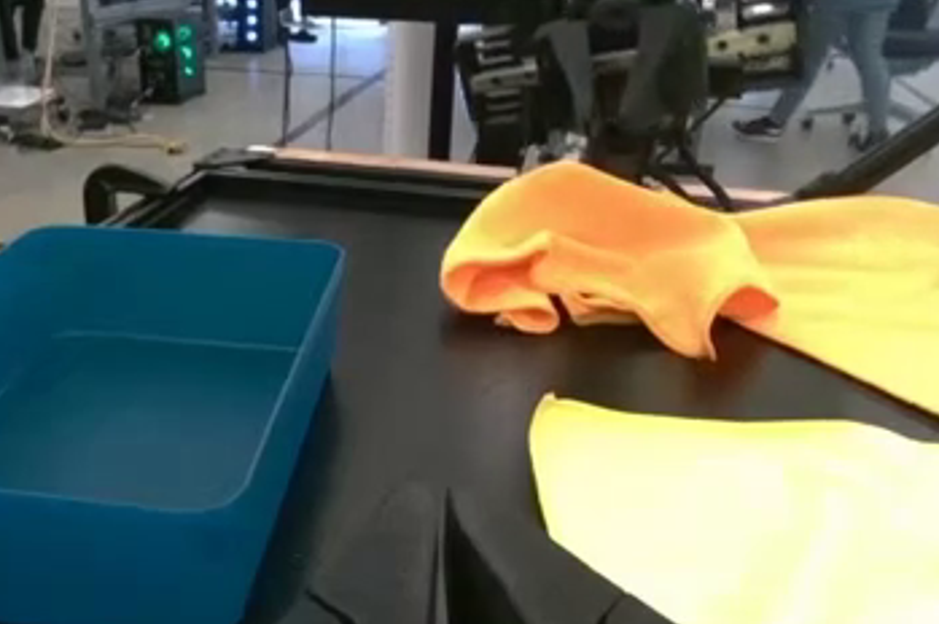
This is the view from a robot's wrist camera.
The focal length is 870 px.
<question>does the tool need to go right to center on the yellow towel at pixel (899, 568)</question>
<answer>yes</answer>
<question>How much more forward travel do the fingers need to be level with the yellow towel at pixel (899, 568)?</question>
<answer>21.5 cm ahead.</answer>
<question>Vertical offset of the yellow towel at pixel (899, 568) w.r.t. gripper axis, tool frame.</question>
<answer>14.2 cm down in the tool frame.</answer>
